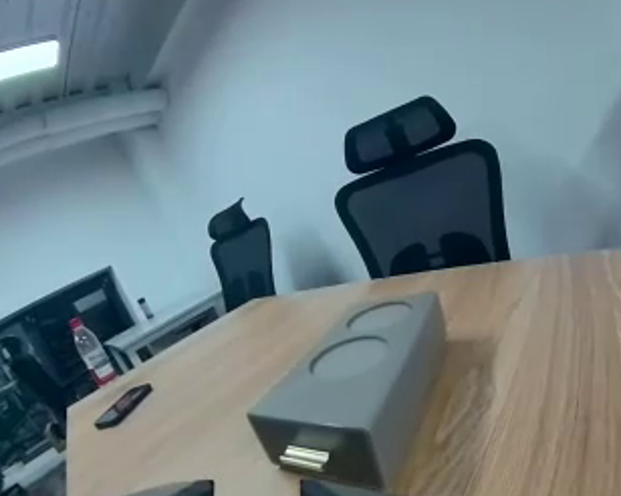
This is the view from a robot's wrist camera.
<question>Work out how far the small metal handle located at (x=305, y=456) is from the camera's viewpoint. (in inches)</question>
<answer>~7.7 in</answer>
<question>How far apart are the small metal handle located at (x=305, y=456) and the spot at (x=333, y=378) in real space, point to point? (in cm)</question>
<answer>~7.3 cm</answer>
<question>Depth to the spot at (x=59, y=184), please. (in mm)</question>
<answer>~2208 mm</answer>
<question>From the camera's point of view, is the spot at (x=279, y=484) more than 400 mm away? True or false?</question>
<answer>False</answer>
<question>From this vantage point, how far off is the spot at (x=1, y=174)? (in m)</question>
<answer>~1.874 m</answer>
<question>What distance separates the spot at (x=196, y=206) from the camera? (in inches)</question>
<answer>~103.2 in</answer>
